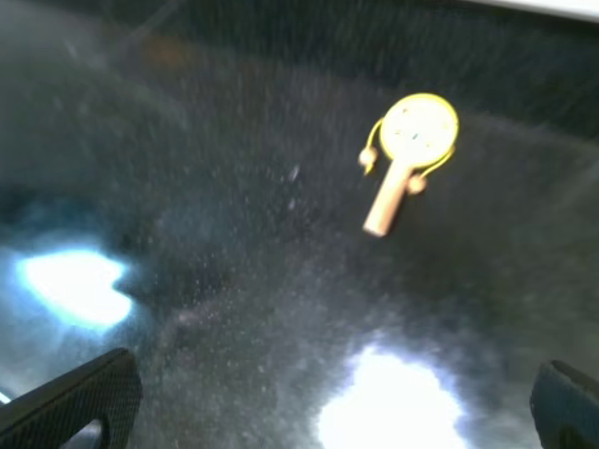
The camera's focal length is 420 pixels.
Which one is more distant from the lens: point column 446, row 110 or point column 171, row 53?
point column 171, row 53
Does the gap between the lens and point column 233, row 345 exceed 40 centimetres?
no
How much distance separates the camera from point column 589, row 173? (in cm)
25.4
Of point column 289, row 35 and point column 536, row 16, which lies nearer to the camera?
point column 536, row 16
What is the depth value of point column 183, row 45? (in cm)
38.9
Any idea how far point column 289, row 35 is from point column 233, row 345? (in cm)
25.1
